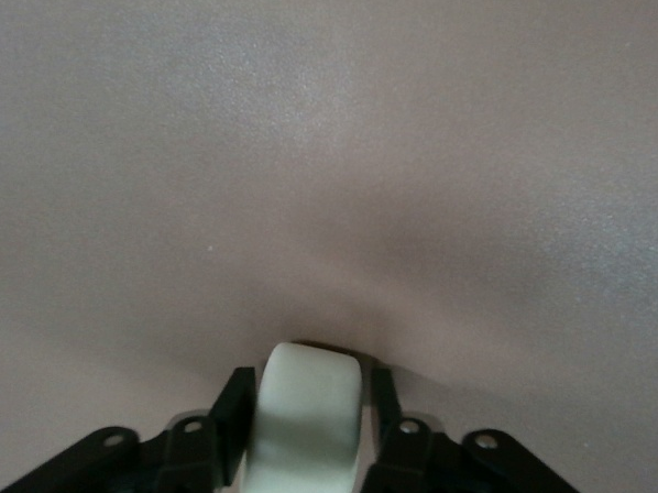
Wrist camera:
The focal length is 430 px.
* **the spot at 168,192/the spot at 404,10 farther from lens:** spot at 168,192
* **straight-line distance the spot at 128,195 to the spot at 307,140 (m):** 0.073
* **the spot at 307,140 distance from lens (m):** 0.148
